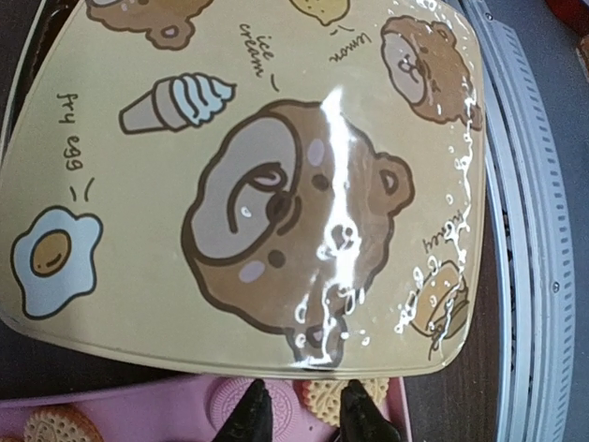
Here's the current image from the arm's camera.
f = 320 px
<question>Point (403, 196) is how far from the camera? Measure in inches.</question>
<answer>4.4</answer>
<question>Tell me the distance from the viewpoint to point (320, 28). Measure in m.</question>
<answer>0.110</answer>
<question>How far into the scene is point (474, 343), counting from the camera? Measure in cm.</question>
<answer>18.5</answer>
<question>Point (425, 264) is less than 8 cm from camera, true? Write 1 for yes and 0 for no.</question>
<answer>0</answer>
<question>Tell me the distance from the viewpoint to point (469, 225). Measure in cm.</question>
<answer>12.0</answer>
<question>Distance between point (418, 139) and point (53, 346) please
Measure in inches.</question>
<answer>7.8</answer>
